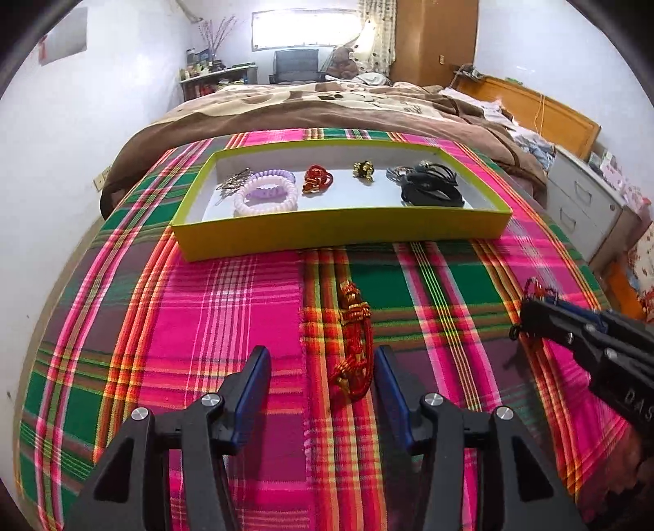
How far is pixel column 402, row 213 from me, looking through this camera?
0.162 meters.

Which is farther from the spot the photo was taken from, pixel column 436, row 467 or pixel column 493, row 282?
Pixel column 493, row 282.

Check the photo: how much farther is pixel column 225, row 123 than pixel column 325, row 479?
0.513 meters.

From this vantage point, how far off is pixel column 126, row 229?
0.198 meters.

